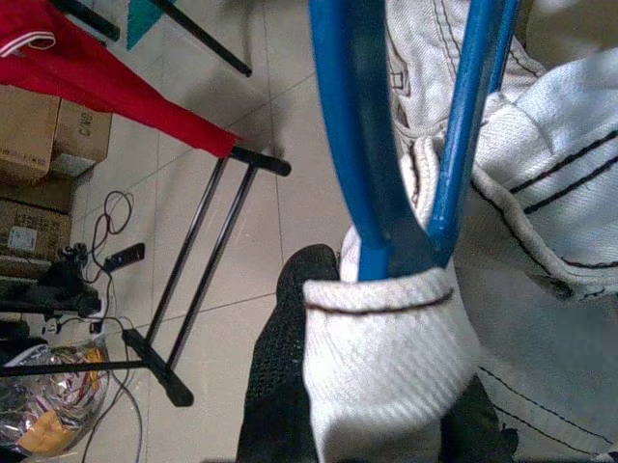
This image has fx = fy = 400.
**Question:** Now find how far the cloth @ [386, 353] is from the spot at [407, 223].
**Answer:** 0.8 in.

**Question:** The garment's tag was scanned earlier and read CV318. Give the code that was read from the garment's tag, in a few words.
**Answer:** CV318

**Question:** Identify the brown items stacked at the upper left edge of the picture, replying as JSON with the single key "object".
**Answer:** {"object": "cardboard boxes"}

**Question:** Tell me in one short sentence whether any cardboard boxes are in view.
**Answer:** Yes, there are cardboard boxes in view.

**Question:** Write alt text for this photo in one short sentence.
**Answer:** Blue gripper jaws hold part of a white garment with dark stitching above a tiled floor.

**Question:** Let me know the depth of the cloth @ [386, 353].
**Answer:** 2.4 in.

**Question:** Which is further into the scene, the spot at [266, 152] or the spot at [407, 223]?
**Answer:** The spot at [266, 152].

